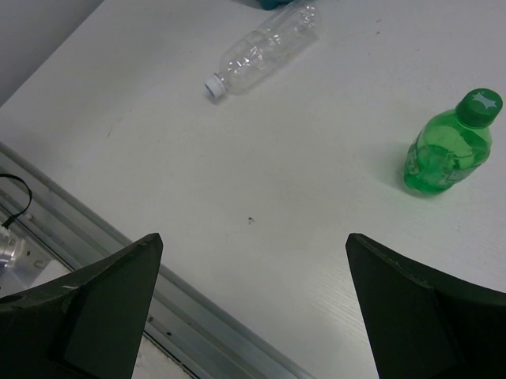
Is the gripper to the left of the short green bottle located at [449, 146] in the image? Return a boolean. true
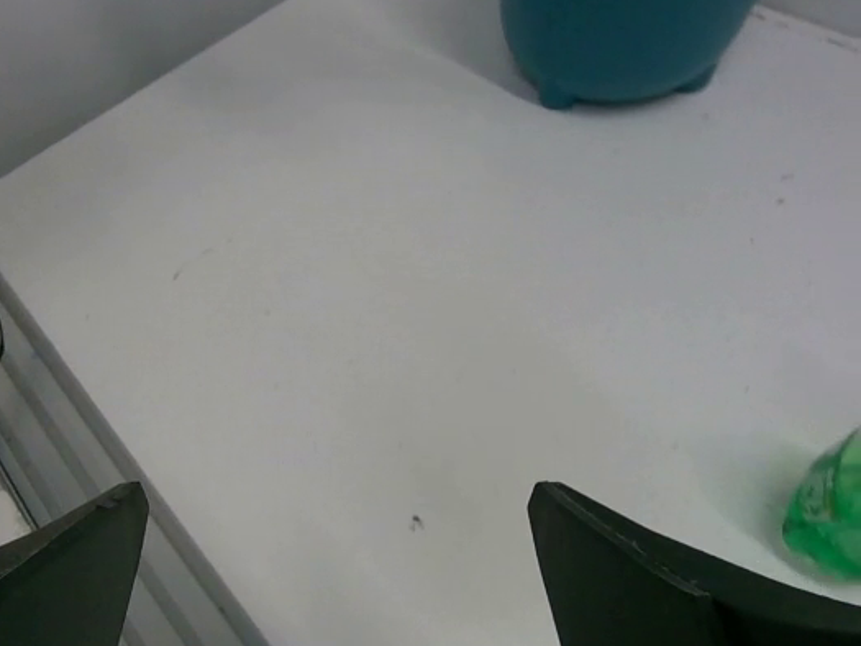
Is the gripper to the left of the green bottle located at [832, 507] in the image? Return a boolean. true
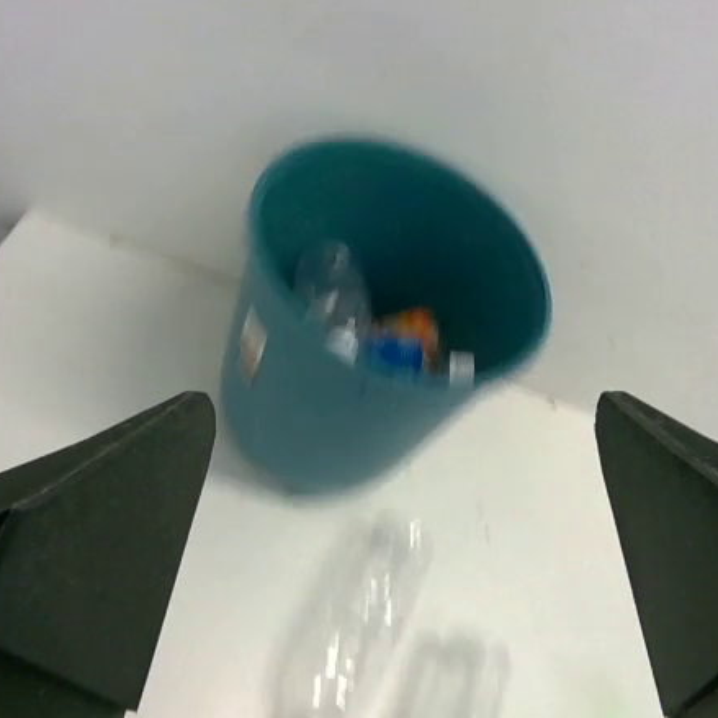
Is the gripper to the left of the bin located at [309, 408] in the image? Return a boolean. false
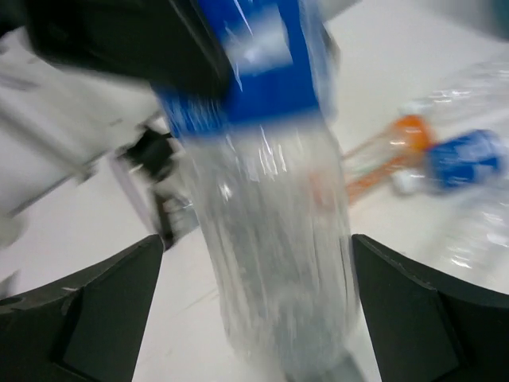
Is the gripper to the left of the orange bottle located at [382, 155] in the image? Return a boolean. true
